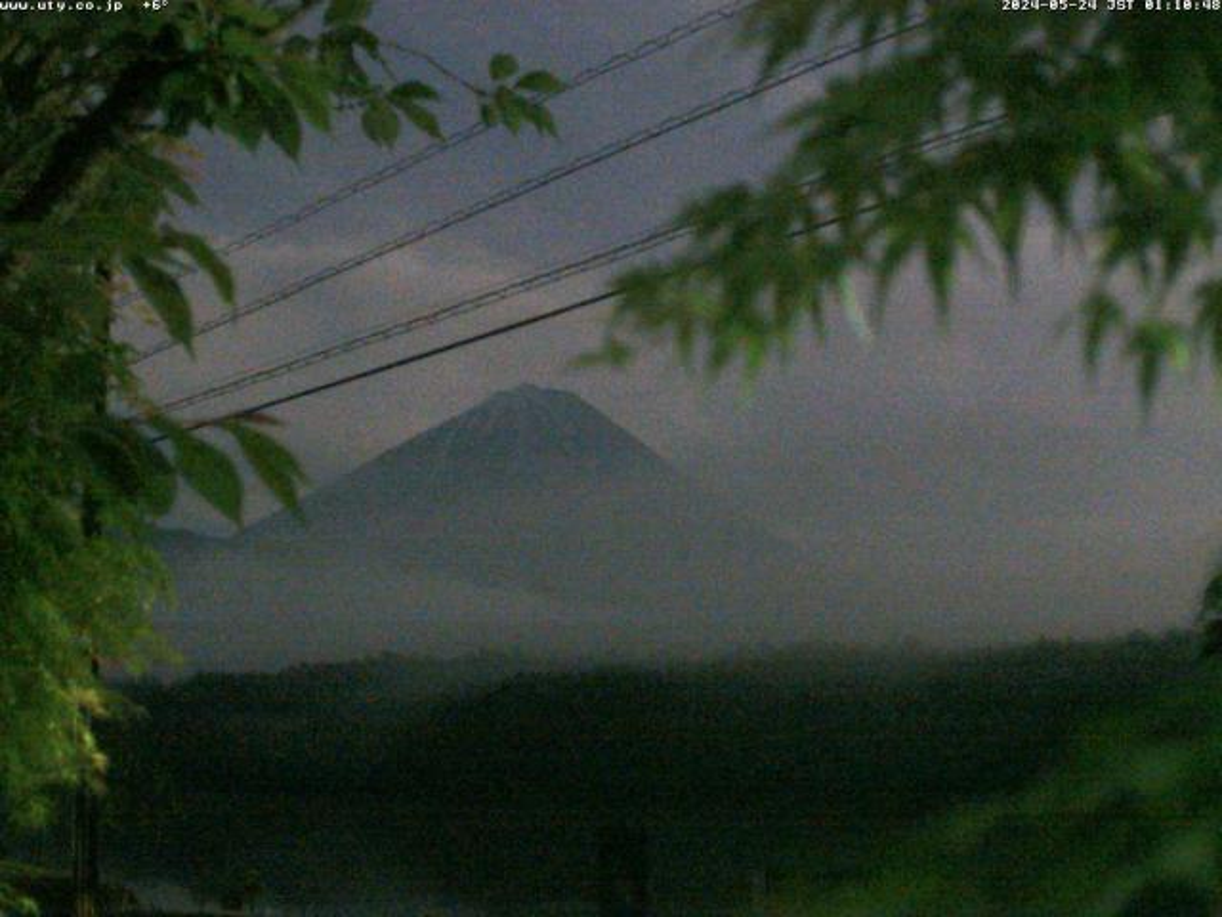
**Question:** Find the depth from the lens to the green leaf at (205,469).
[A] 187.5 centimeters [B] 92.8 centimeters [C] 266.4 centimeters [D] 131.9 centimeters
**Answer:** D

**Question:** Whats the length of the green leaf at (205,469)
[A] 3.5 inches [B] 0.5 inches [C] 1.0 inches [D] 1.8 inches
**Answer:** A

